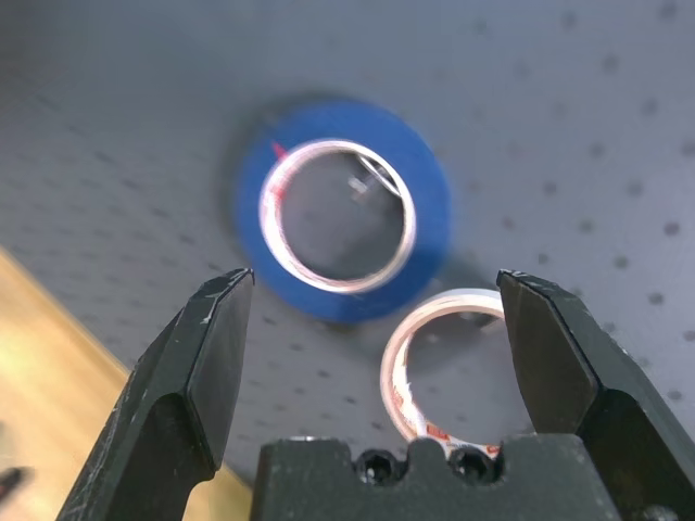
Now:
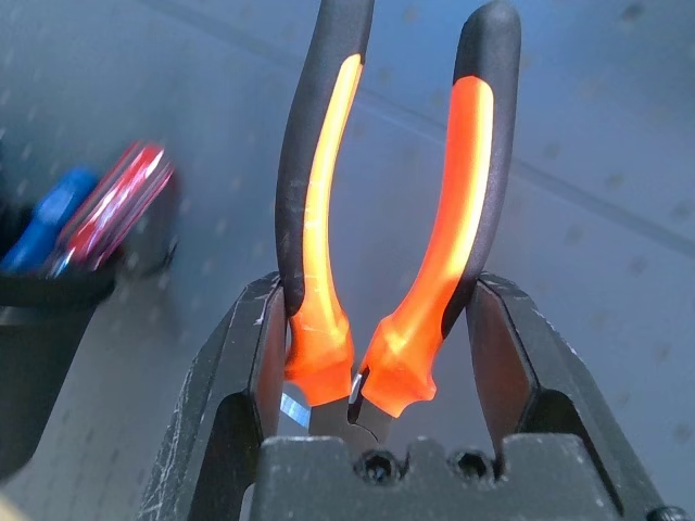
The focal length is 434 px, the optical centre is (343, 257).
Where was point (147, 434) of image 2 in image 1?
[41, 20]
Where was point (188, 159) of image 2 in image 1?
out of view
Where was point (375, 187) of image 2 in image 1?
out of view
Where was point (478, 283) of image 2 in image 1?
on the gripper
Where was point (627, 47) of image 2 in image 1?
out of view
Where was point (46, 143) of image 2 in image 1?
out of view
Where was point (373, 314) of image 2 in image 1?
out of view
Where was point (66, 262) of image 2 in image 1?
out of view
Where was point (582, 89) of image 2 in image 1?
out of view
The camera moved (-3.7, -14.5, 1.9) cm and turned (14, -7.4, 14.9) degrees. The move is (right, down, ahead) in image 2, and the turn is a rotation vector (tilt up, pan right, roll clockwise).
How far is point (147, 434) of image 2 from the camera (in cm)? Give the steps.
In image 1: (41, 20)
Lens distortion: small
With the camera's turn undone = (41, 20) rotated by (-14, 7.4, -14.9) degrees = (105, 219)
Disparity in y = 219 - 434 = -215 px
Pixels from centre = 219 - 257 = -38 px
Depth = (focal length * move down - pixels from centre * move ahead) / disparity = (434 * (-14.5) - (-38) * 1.9) / (-215) = (-6293 - (-72.2)) / (-215) = -6220.8 / (-215) = 28.9 cm
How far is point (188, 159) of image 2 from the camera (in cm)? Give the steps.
In image 1: out of view, so can't triangulate
Estimated depth: about 23.0 cm
